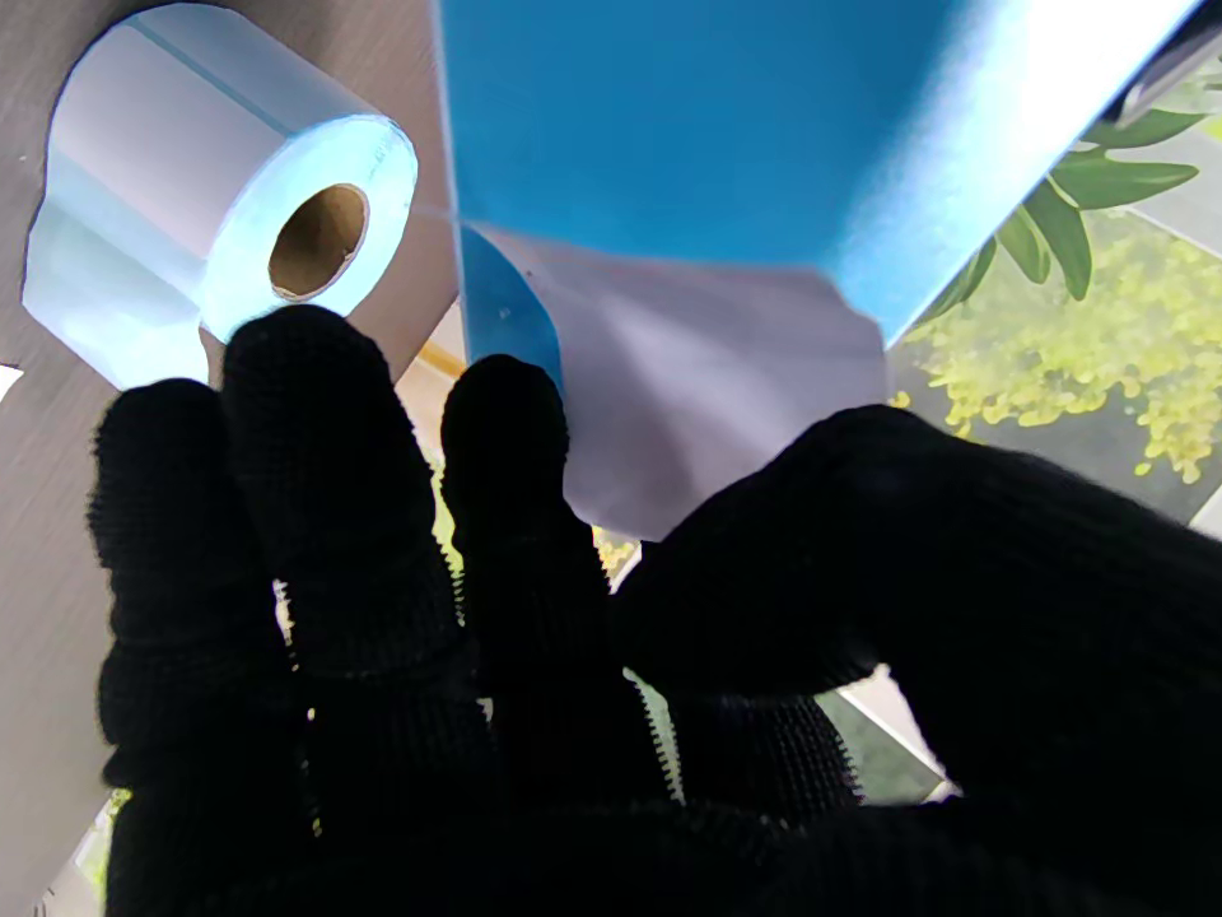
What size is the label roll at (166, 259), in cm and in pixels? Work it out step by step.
Real span: about 11.2 cm
Edges: (92, 367), (305, 60)
Apparent span = sqrt((305 - 92)^2 + (367 - 60)^2) = 374 px
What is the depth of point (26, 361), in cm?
23.3
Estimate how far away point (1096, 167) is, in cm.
36.0
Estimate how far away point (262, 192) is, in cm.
18.2
